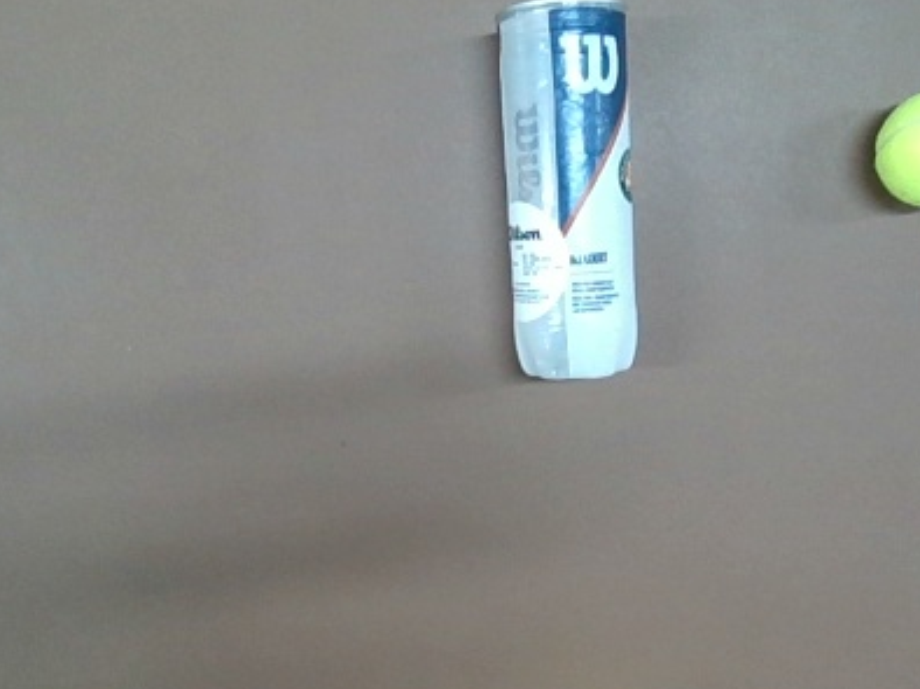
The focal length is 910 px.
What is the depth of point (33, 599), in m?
0.645
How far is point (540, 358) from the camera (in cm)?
54.3
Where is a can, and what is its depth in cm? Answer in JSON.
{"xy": [561, 43], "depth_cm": 48.8}
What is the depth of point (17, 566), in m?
0.639
